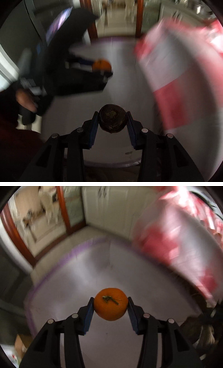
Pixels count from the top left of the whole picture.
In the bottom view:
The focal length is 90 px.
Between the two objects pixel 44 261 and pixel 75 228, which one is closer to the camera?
pixel 44 261

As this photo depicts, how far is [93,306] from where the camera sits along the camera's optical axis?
101mm

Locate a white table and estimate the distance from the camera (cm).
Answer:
(97,273), 25.0 cm

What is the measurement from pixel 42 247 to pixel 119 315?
1598mm

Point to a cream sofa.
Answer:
(49, 205)

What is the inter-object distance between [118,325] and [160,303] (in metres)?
0.12

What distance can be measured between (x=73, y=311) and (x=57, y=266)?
126 millimetres

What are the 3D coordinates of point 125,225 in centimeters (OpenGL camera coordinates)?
(15.4, 56.5, -78.2)

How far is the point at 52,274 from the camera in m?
0.14

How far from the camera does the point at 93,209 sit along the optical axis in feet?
2.74

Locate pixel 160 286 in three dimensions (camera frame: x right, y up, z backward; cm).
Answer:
(10.5, -1.7, -16.0)

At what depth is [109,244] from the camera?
193 mm

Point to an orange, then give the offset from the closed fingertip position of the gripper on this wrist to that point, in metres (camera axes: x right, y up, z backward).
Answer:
(111,304), offset (0.000, 0.007, 0.040)

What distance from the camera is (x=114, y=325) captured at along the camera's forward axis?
0.19m

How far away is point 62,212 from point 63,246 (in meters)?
0.54

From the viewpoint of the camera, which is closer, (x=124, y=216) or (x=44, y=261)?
(x=124, y=216)

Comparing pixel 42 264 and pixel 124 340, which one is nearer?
pixel 124 340

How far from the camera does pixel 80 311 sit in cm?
7.9

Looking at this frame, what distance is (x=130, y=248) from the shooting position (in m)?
0.16

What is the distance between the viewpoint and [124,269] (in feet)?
0.72
